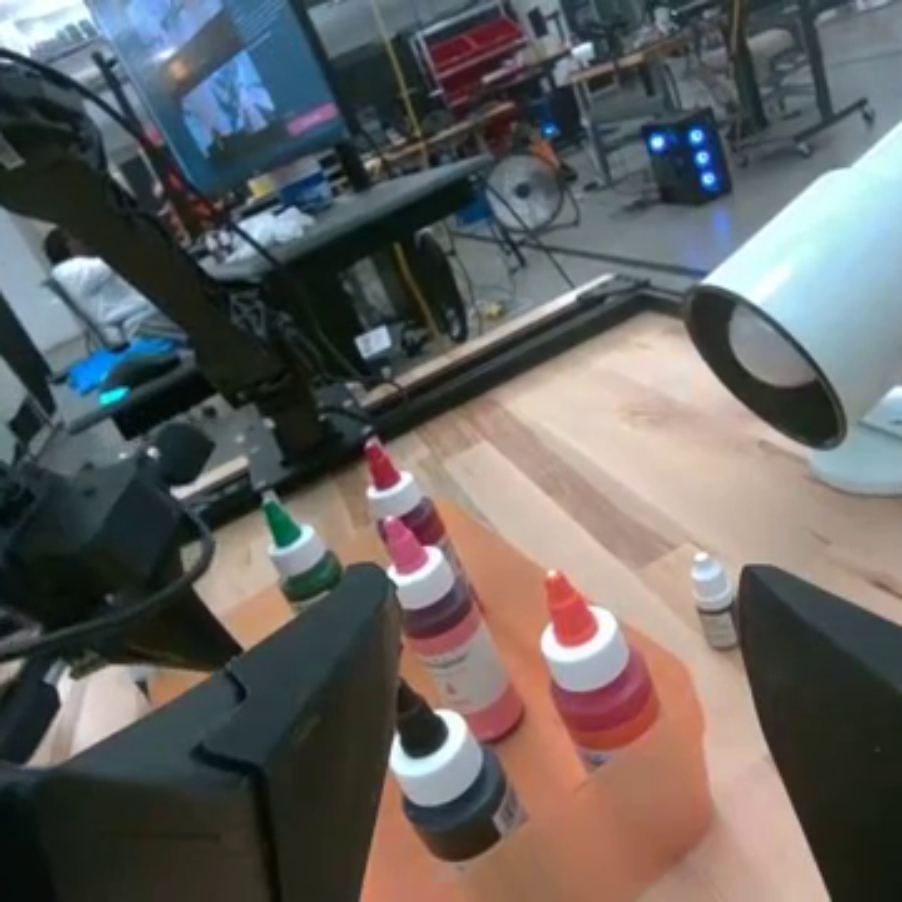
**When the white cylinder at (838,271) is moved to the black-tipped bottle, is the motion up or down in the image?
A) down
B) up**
A

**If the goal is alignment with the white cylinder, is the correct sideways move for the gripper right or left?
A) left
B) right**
B

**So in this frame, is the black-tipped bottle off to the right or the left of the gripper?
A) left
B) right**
A

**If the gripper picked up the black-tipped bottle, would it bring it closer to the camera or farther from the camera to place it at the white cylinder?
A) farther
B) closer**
A

